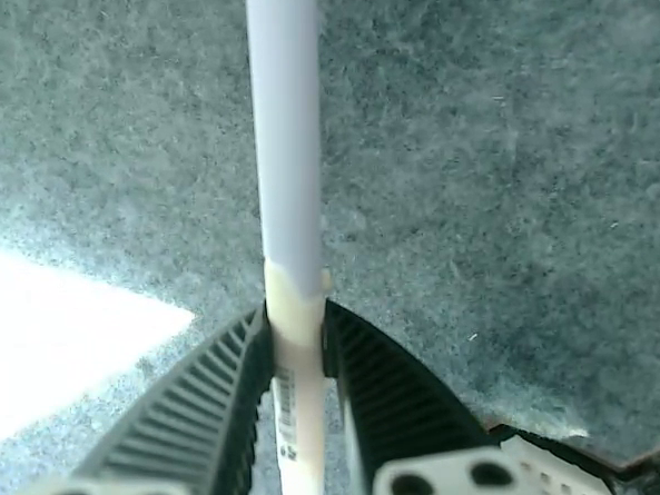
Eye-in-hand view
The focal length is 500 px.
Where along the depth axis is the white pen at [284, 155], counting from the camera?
4.1 in
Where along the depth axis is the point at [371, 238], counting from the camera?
9.0 in
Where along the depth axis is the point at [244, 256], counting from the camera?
9.3 in
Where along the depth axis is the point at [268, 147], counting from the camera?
4.1 in
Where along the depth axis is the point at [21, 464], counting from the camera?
10.7 in
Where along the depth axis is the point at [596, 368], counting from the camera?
8.9 in
